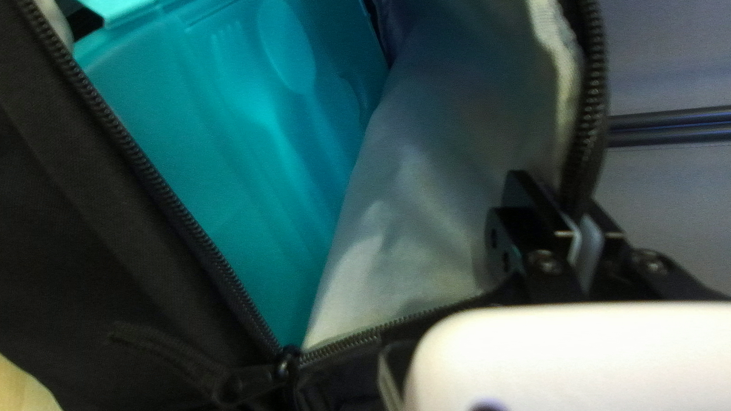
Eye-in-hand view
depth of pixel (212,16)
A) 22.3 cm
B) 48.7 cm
A
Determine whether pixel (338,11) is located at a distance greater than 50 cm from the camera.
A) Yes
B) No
B
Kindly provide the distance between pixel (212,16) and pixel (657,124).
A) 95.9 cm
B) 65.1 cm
B
